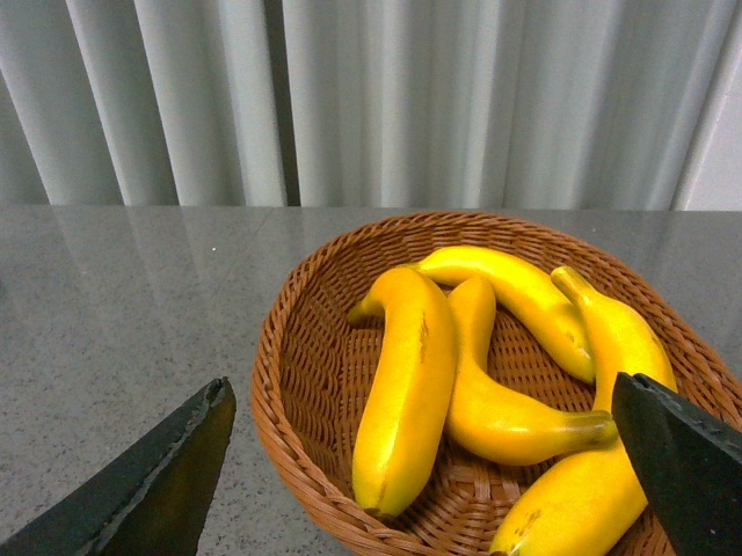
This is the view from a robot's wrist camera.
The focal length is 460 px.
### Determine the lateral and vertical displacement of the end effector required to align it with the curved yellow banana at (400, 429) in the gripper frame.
Right: 0.5 centimetres, down: 10.1 centimetres

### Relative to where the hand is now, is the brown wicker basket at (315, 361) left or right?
Left

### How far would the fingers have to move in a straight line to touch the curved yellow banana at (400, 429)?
Around 12.9 centimetres

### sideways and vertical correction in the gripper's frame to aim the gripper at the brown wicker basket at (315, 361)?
Left: 4.6 centimetres, down: 13.1 centimetres

